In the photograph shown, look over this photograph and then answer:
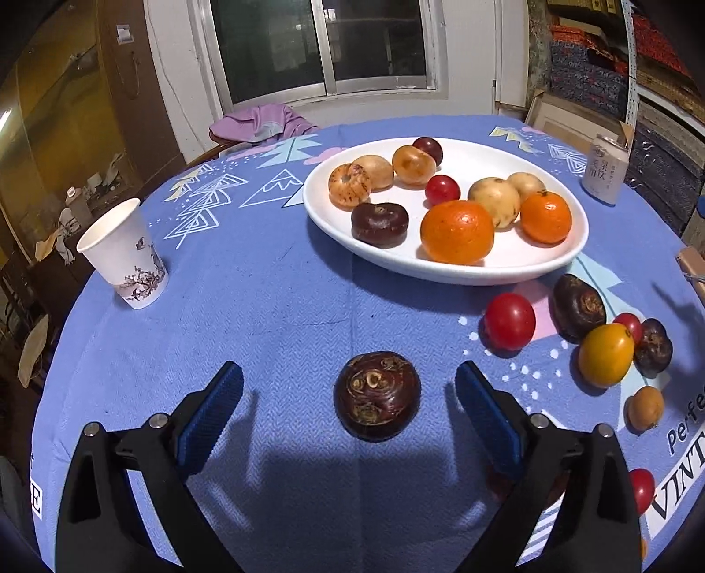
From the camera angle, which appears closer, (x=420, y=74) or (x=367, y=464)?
(x=367, y=464)

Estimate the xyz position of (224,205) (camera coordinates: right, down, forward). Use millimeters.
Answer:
(-156, -107, 305)

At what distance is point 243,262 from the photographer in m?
0.22

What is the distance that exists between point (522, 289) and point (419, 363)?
0.10 metres

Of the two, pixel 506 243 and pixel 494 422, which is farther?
pixel 506 243

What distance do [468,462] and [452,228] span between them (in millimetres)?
123

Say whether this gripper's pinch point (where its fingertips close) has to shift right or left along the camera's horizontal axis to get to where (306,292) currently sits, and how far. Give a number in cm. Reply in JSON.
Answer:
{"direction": "left", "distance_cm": 2.9}

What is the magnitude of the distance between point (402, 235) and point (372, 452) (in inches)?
5.54

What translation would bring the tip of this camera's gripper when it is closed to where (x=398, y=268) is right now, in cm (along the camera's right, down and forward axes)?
(2.8, -4.7, 1.9)

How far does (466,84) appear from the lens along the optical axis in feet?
3.29

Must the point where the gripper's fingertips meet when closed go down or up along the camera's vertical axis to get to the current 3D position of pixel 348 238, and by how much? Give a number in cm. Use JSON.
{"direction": "up", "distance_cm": 6.5}

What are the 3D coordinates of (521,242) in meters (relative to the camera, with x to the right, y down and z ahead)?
(0.137, -0.038, 0.182)

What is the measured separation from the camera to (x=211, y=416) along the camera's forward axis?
79mm

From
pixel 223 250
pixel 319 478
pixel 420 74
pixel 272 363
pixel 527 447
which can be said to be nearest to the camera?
pixel 527 447

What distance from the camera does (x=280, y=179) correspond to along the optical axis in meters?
0.33

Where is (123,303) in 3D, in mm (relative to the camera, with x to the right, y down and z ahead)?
(-228, 13, 204)

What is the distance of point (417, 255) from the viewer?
7.21 inches

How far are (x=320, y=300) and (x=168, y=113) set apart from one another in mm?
1417

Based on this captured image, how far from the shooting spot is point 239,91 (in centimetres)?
103.8

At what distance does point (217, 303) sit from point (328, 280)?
0.09 meters

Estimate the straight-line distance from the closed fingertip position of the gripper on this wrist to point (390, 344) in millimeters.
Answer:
31

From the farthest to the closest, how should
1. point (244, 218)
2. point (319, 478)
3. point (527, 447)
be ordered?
1. point (244, 218)
2. point (319, 478)
3. point (527, 447)

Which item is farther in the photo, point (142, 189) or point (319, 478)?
point (142, 189)

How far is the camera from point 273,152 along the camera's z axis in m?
0.41

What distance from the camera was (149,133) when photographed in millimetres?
773

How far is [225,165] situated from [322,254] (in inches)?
13.85

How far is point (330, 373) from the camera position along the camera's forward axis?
142 millimetres
